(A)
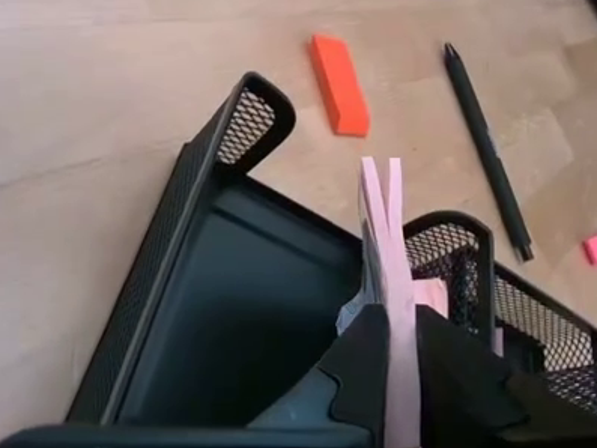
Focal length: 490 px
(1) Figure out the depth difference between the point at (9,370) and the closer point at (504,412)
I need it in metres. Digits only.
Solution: 0.067
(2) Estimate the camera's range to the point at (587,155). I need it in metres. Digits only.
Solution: 0.399
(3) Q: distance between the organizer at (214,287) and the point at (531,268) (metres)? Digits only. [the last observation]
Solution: 0.208
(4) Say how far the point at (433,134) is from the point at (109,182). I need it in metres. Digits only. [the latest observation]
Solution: 0.182
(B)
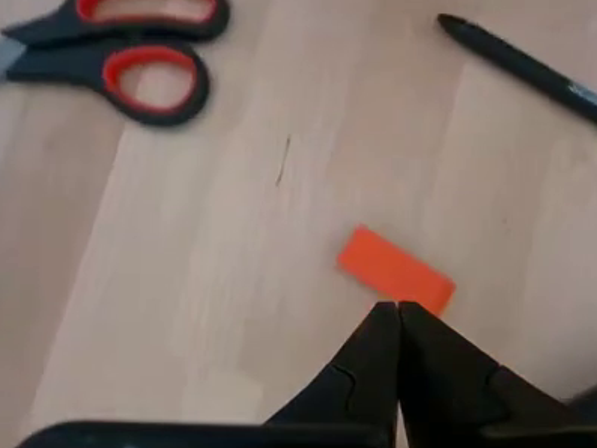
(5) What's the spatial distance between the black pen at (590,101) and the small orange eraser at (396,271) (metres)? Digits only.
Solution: 0.112
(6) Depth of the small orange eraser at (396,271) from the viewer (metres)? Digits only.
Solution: 0.201
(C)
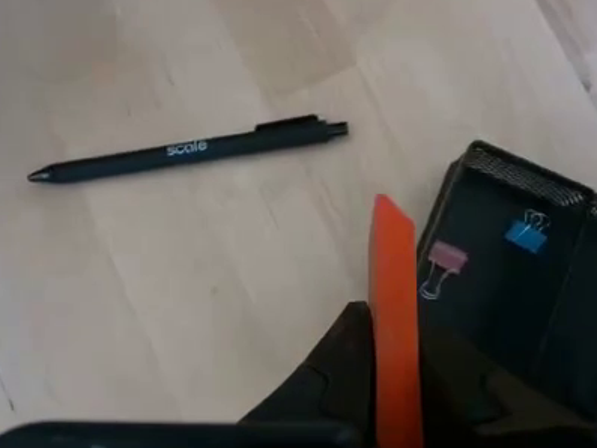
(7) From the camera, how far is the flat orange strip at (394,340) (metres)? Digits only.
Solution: 0.077
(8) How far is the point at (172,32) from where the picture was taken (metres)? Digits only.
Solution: 0.243
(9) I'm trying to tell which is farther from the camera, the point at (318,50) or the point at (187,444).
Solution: point at (318,50)
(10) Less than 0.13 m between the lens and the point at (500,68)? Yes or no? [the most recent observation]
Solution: no
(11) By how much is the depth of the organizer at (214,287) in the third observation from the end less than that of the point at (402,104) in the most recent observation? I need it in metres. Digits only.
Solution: 0.070
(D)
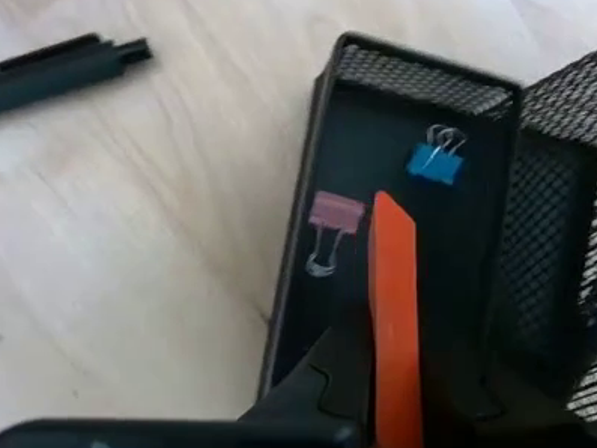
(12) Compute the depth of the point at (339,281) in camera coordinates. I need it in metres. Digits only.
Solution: 0.155
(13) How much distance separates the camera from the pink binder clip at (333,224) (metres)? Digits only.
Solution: 0.152
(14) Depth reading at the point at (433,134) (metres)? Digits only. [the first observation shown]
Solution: 0.272
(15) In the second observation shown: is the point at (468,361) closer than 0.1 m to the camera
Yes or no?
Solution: yes
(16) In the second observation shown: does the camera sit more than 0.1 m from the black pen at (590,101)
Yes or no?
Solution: yes
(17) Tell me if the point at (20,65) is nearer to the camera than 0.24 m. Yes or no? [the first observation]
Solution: yes
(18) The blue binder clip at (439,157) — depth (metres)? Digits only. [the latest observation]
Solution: 0.157
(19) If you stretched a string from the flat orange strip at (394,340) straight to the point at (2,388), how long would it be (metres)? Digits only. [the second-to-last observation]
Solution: 0.216
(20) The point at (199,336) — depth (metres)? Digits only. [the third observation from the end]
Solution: 0.210
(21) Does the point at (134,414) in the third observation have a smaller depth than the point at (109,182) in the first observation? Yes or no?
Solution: no
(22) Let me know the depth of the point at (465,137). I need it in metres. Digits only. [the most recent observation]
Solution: 0.157
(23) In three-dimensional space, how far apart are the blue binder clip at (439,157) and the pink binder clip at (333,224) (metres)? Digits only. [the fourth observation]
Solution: 0.042
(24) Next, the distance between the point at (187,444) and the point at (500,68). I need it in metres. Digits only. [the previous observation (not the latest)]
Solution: 0.237
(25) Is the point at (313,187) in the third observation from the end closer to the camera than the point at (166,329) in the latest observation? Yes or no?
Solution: no
